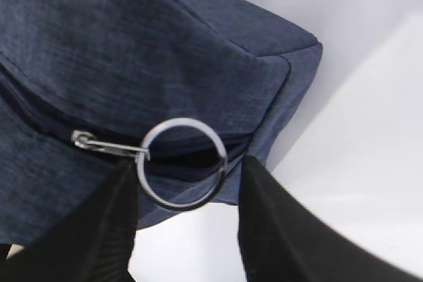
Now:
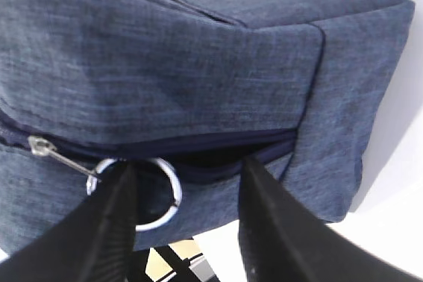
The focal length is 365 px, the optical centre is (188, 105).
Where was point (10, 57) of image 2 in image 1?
[74, 52]
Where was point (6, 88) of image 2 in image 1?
[59, 80]
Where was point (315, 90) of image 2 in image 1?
[274, 106]
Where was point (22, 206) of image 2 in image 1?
[36, 195]
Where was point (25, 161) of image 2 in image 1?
[54, 152]
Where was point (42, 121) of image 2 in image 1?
[96, 115]
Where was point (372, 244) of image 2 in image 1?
hidden
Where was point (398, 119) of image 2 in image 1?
[295, 128]
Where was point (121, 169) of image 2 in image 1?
on the gripper
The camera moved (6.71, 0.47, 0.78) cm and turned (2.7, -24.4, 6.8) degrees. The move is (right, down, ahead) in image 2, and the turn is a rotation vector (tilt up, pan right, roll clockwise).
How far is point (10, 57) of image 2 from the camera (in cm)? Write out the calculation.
Match in image 1: (74, 52)
Lens distortion: small
Without the rotation = (74, 52) rotated by (-2.7, 24.4, -6.8) degrees = (229, 76)
Parallax in x = 229 - 10 = 219 px
Pixels from centre = 229 - 188 = 41 px
Depth = (focal length · move right - pixels from centre · move ahead) / parallax = (365 · 6.71 - 41 · 0.78) / 219 = (2449.15 - 31.98) / 219 = 2417.17 / 219 = 11.0 cm
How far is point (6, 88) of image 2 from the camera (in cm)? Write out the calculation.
Match in image 1: (59, 80)
Lens distortion: small
Without the rotation = (59, 80) rotated by (-2.7, 24.4, -6.8) degrees = (218, 104)
Parallax in x = 218 - 6 = 212 px
Pixels from centre = 218 - 188 = 30 px
Depth = (focal length · move right - pixels from centre · move ahead) / parallax = (365 · 6.71 - 30 · 0.78) / 212 = (2449.15 - 23.4) / 212 = 2425.75 / 212 = 11.4 cm
